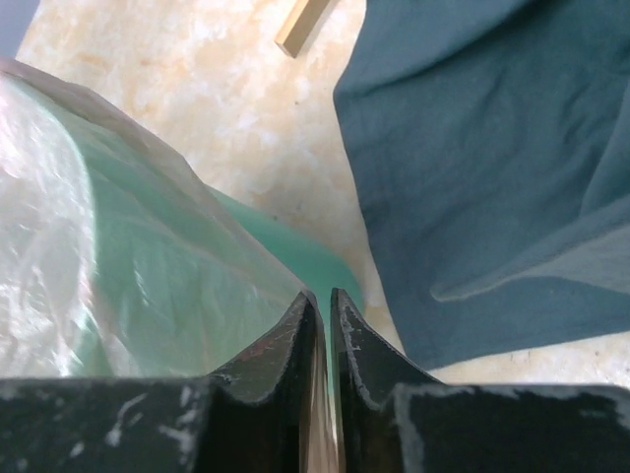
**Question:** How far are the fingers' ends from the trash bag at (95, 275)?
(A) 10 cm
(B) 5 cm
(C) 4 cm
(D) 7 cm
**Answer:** D

